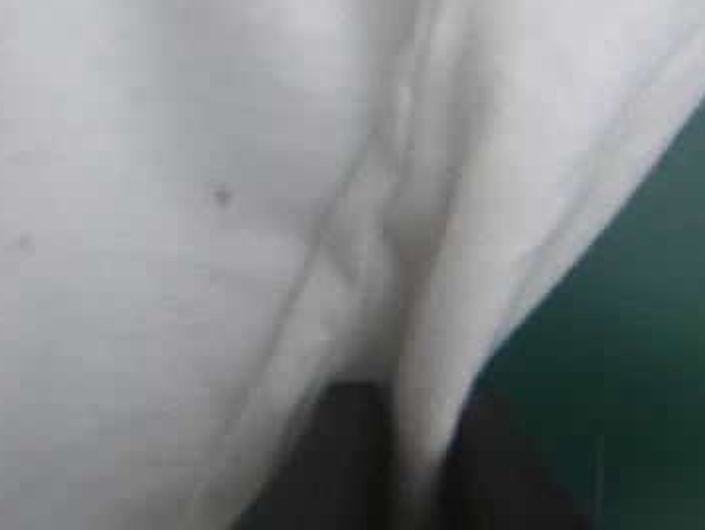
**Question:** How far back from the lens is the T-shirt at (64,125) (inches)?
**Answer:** Approximately 4.8 inches.

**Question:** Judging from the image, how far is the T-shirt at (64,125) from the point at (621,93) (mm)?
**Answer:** Approximately 68 millimeters.

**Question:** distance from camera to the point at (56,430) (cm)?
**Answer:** Approximately 12.9 centimeters.

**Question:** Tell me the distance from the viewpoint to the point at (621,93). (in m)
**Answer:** Approximately 0.111 meters.

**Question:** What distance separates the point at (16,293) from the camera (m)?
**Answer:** Approximately 0.126 meters.

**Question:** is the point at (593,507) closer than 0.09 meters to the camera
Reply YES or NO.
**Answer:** NO.

